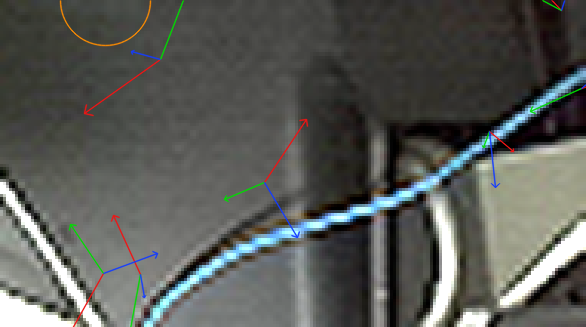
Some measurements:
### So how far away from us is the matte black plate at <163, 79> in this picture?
About 41.5 centimetres.

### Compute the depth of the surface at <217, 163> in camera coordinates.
About 41.8 centimetres.

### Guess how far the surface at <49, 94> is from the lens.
About 39.4 centimetres.

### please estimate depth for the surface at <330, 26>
About 45.3 centimetres.

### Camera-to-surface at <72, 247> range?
About 38.9 centimetres.

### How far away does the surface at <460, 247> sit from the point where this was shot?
About 38.6 centimetres.

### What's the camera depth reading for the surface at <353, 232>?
About 41.0 centimetres.

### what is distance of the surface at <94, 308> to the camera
About 39.0 centimetres.

